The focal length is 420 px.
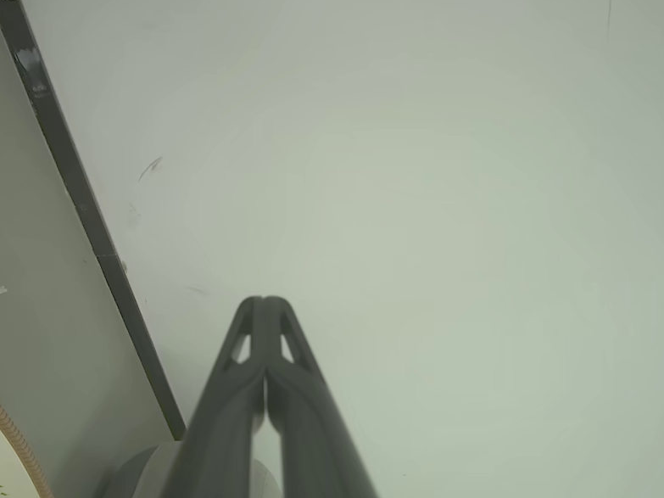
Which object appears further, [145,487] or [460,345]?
[460,345]

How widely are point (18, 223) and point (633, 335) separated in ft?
3.264

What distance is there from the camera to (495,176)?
0.609 meters

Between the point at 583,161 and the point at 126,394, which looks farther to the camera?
the point at 126,394

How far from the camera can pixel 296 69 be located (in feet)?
1.933

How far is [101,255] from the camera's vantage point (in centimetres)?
75.0

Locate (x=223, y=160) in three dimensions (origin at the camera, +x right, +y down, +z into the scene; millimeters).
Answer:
(-178, -146, 667)

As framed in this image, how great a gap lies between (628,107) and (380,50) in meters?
0.306

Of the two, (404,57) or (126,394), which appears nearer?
(404,57)

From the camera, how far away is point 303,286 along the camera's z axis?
0.761 m

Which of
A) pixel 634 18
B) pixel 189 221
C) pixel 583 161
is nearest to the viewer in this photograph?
pixel 634 18

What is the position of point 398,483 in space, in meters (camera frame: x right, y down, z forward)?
(0.149, 0.526, 0.952)

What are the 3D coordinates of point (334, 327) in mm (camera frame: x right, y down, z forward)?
(3, 147, 782)

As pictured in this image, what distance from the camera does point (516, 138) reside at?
1.902ft

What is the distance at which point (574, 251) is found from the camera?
2.156 ft

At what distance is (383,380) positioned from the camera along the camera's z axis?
80.9 cm

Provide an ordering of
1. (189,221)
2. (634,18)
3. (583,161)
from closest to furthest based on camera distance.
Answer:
(634,18) → (583,161) → (189,221)

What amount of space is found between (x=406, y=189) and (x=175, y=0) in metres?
0.422

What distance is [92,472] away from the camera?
700 mm

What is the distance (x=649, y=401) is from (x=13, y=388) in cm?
105.6

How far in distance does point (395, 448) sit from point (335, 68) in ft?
2.483

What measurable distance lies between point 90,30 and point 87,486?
767 millimetres

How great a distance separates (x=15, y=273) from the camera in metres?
0.572
